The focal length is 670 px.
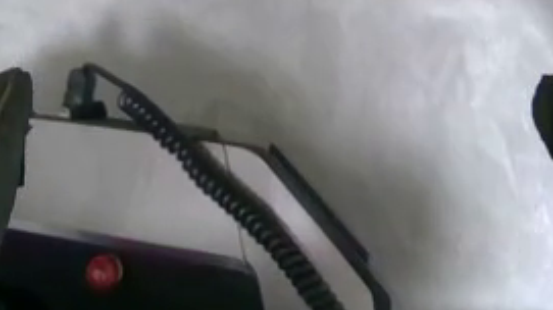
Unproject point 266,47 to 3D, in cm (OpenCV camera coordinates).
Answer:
(-1.3, -12.8, 78.7)

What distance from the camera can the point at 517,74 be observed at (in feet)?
2.417

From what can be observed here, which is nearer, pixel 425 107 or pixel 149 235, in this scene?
pixel 149 235

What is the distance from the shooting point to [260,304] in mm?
524

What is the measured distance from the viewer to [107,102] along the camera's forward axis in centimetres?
59.7

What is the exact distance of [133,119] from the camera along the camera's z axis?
55.3cm

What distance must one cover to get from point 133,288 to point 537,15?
0.511m

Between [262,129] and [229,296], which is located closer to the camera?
[229,296]

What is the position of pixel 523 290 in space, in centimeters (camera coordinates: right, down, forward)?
(26.7, 14.6, 75.5)

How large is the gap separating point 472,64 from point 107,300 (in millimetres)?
461

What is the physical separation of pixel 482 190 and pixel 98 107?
428 millimetres

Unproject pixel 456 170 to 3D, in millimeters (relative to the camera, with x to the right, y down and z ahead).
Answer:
(198, 16, 760)

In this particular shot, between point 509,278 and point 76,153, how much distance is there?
0.488 metres

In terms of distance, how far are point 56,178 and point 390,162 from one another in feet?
1.239

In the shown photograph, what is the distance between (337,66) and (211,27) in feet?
0.526

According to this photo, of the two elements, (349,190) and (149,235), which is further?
(349,190)

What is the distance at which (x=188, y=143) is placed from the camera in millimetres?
529

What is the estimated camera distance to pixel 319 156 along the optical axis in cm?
78.0

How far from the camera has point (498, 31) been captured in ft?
2.424

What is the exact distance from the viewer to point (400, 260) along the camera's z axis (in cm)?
77.1

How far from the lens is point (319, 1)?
773mm
